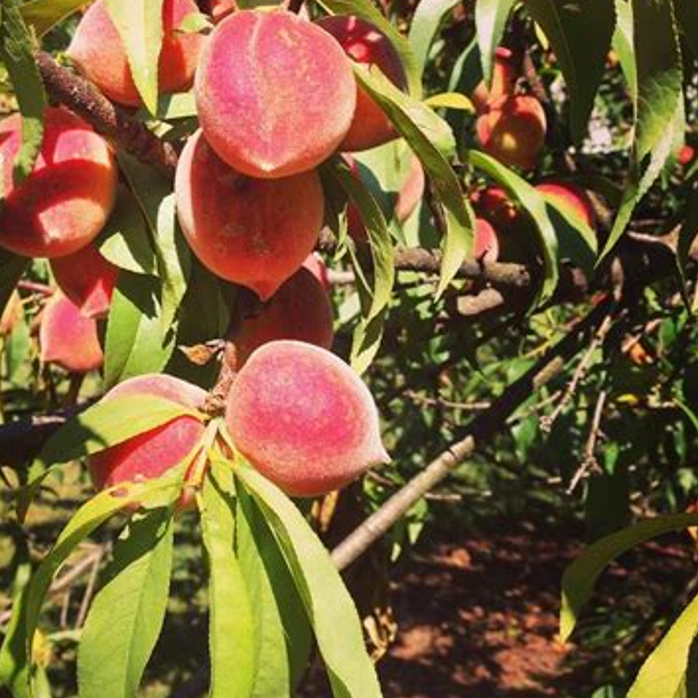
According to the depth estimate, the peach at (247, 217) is 25.1 in from the camera.
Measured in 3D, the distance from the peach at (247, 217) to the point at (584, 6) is 6.3 in.
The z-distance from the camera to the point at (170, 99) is 27.1 in.
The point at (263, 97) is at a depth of 23.9 in.
